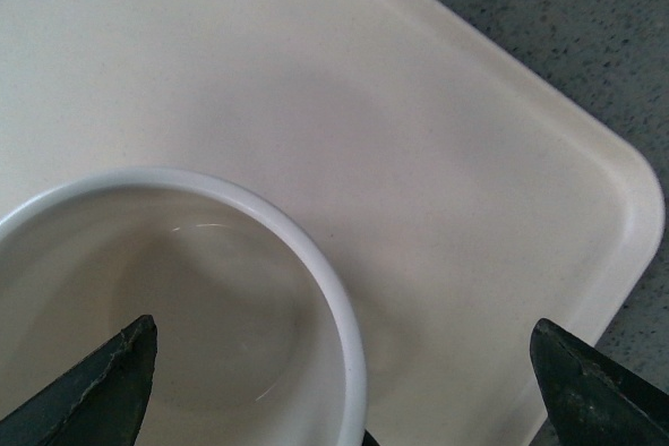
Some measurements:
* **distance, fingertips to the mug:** 0.092 meters
